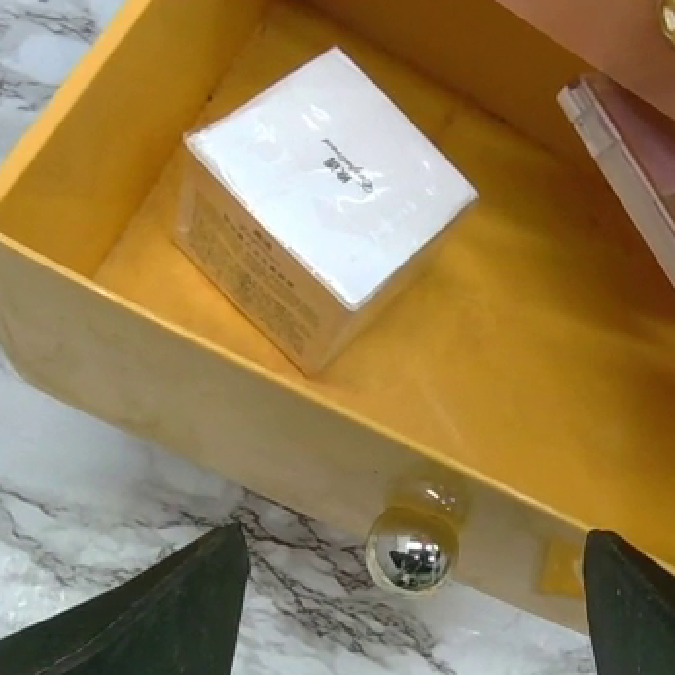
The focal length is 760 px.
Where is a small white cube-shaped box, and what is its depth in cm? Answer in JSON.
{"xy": [318, 197], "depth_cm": 19.0}
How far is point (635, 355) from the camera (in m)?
0.28
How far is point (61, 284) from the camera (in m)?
0.14
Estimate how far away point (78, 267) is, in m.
0.20
